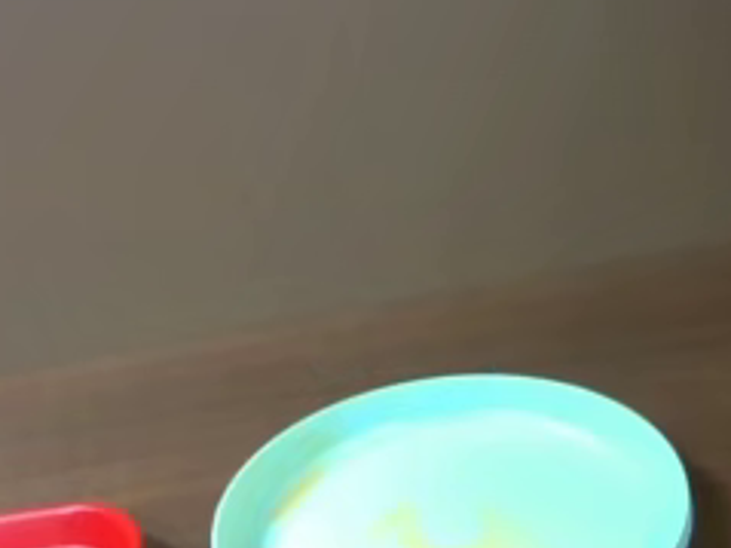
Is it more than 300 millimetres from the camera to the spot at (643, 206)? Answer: yes
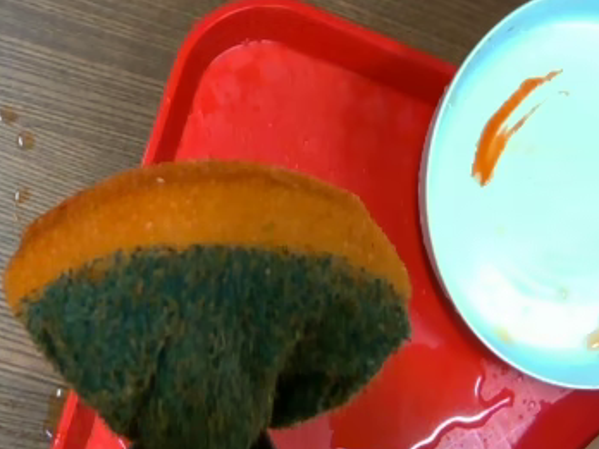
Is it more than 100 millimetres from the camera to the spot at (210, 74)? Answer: yes
